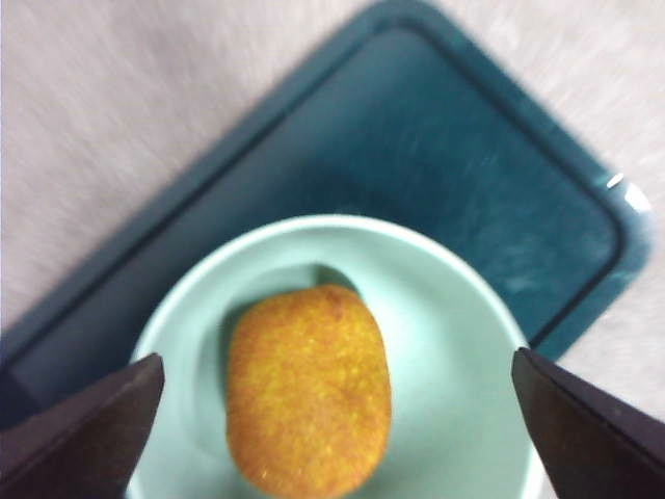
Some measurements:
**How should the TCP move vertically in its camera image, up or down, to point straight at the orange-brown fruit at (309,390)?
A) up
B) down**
B

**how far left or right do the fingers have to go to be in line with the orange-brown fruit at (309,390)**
1.1 cm left

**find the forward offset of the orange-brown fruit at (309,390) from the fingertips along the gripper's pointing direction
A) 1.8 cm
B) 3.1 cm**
A

